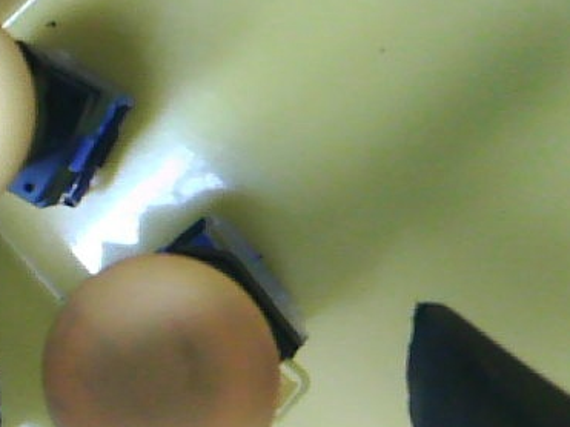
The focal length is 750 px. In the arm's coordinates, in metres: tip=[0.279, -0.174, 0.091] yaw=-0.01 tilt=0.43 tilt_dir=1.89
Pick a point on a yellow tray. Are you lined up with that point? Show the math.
Yellow tray: pixel (398, 37)
Where the gripper would land: (210, 367)
Offset right in the picture ≈ 0.039 m
Offset up in the picture ≈ 0.065 m
Picture right, in the arm's axes = (cos(yaw), sin(yaw)) = (cos(-0.01), sin(-0.01)) = (1.000, -0.010)
Picture up, in the arm's axes = (-sin(yaw), cos(yaw)) = (0.010, 1.000)
Move = offset right × picture right + offset up × picture up = 0.039 × (1.000, -0.010) + 0.065 × (0.010, 1.000) = (0.040, 0.065) m
Target = tip + move = (0.279, -0.174) + (0.040, 0.065) = (0.319, -0.109) m
Length of the move = √(0.040² + 0.065²) = 0.076 m
Lined up (within 0.02 m)? 0.076 ≥ 0.02, so no
